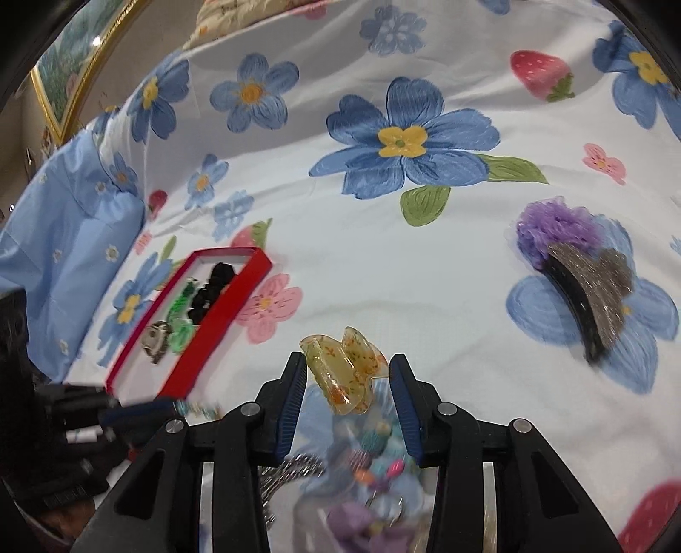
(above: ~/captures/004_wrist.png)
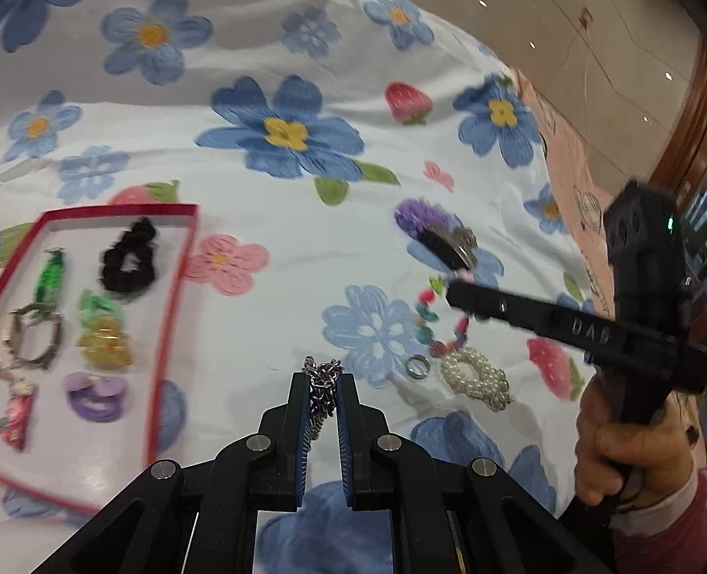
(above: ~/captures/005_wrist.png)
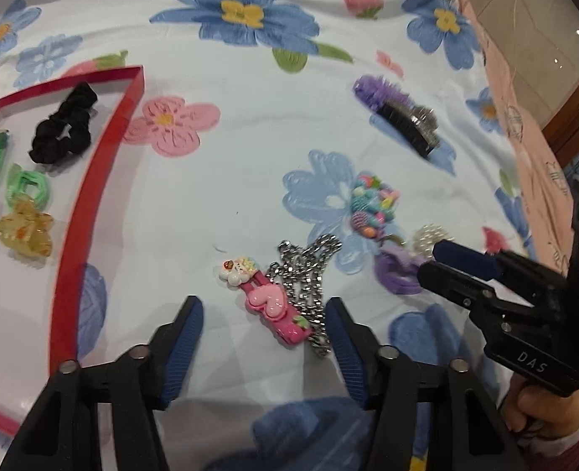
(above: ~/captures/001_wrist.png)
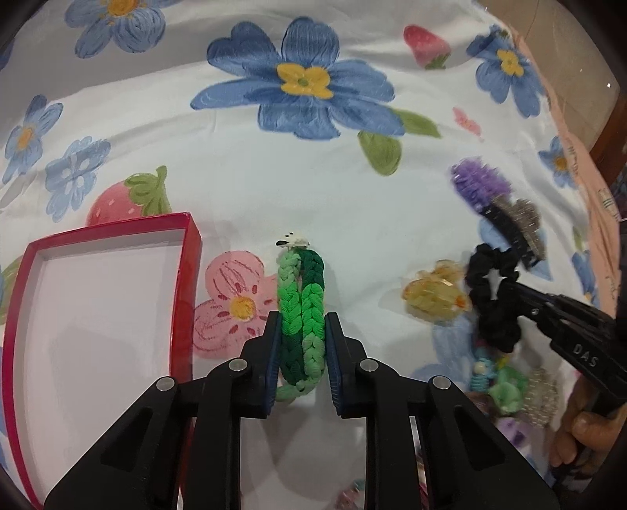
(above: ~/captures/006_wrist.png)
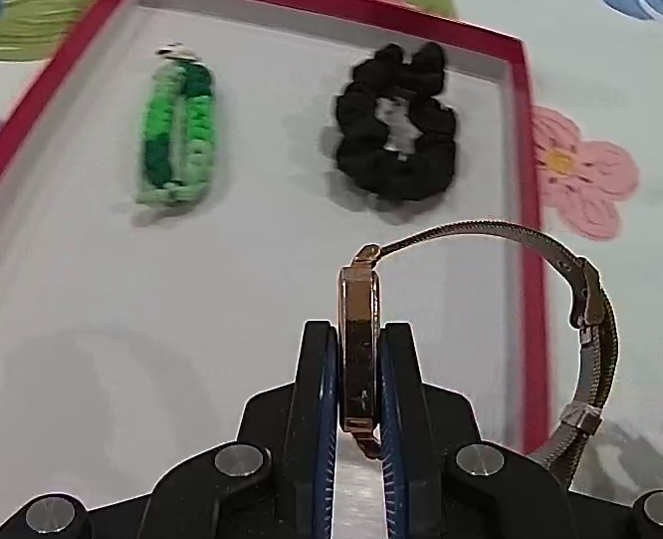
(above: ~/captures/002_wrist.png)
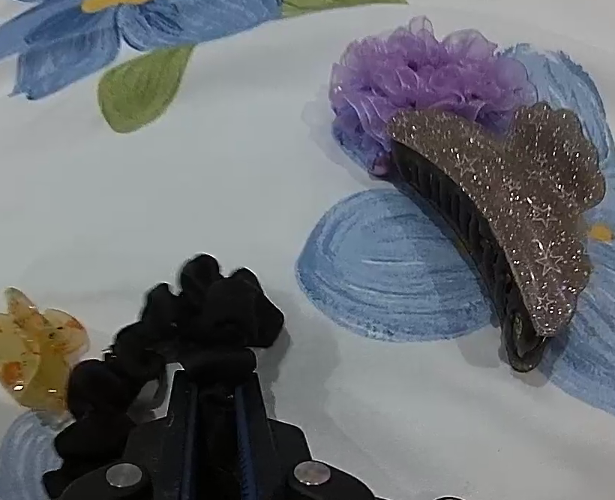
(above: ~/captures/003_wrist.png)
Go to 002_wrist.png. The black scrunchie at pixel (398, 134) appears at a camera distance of 0.27 m.
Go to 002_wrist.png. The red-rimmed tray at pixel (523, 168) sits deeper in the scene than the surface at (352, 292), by 0.13 m.
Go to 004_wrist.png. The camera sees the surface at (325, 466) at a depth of 0.14 m.
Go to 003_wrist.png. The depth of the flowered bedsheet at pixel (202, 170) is 0.19 m.
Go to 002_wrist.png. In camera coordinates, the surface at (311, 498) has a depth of 0.08 m.
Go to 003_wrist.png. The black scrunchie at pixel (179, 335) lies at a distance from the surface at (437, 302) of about 0.08 m.
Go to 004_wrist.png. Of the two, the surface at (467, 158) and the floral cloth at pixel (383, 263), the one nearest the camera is the floral cloth at pixel (383, 263).
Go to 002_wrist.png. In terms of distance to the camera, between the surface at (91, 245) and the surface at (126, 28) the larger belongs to the surface at (126, 28).
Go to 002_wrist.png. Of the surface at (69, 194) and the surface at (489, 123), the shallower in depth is the surface at (69, 194).
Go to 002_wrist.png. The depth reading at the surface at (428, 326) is 0.23 m.
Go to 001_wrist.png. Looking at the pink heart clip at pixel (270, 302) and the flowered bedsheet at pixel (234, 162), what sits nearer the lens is the pink heart clip.
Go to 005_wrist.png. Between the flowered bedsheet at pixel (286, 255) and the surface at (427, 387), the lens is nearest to the surface at (427, 387).
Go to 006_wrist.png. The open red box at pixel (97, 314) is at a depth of 0.13 m.
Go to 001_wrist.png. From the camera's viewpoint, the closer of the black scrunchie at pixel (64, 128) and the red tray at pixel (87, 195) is the red tray.
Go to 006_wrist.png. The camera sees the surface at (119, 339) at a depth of 0.12 m.
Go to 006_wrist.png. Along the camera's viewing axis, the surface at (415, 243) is 0.17 m out.
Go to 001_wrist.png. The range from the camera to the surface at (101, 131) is 0.16 m.
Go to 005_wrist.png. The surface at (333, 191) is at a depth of 0.41 m.
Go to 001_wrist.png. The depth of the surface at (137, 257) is 0.13 m.
